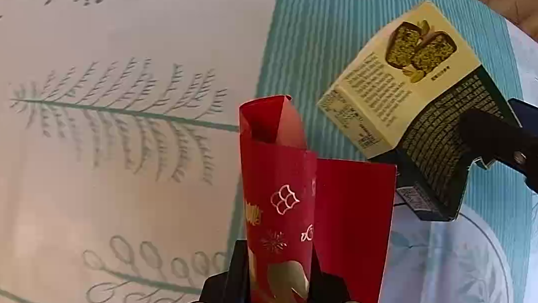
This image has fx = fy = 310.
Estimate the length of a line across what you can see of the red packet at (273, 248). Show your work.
True span ≈ 1.8 cm
Endpoints: (249, 250), (312, 246)
Apparent span = sqrt((312 - 249)^2 + (250 - 246)^2) = 63 px
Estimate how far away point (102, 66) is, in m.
0.13
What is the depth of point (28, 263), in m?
0.11
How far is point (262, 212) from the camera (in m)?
0.08
